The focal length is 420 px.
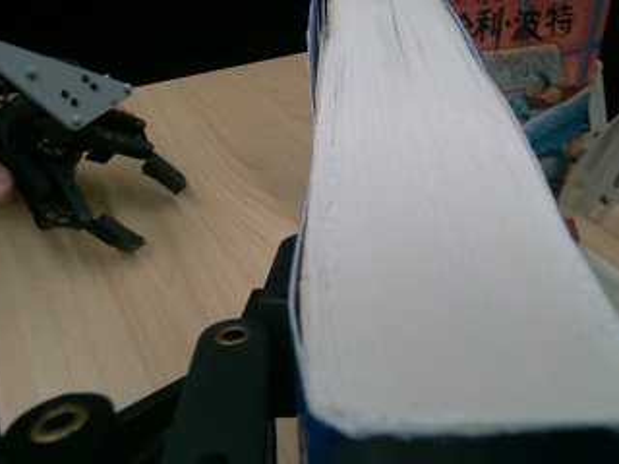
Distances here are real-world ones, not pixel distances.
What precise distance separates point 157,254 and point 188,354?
0.334 ft

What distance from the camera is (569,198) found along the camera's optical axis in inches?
15.06

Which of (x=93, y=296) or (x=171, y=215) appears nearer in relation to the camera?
(x=93, y=296)

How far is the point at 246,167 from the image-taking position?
0.46 m

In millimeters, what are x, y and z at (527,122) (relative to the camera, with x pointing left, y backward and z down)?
(-189, -349, -95)

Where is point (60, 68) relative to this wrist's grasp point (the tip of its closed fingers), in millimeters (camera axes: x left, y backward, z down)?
(183, -182, -115)

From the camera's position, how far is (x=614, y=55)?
150.3cm

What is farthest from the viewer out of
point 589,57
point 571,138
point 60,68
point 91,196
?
point 91,196

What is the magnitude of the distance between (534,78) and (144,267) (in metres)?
0.36

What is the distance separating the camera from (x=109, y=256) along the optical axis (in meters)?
0.37

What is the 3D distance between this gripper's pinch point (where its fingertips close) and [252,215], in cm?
30.6

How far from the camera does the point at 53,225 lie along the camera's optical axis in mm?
339

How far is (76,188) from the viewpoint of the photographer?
342mm

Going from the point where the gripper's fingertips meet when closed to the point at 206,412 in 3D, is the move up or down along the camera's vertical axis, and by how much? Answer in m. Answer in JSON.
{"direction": "down", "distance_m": 0.019}

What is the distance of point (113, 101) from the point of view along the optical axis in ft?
1.04

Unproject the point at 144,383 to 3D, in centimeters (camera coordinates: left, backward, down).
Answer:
(11.1, -29.4, 10.3)

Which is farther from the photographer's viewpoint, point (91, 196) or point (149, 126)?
point (149, 126)

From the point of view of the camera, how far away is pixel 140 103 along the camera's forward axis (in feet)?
1.73

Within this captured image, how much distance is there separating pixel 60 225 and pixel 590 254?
18.54 inches

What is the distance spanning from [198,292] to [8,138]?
0.17 meters

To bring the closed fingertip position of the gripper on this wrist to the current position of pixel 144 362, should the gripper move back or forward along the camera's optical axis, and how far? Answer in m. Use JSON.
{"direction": "forward", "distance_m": 0.193}

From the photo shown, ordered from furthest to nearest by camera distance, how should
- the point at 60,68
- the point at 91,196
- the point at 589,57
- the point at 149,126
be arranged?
the point at 149,126, the point at 91,196, the point at 589,57, the point at 60,68

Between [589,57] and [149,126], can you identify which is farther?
[149,126]

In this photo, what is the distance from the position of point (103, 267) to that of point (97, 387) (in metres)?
0.10

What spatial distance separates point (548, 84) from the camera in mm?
337

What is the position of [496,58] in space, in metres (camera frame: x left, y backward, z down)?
(-0.149, -0.321, -0.138)

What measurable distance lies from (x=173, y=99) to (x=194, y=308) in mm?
314
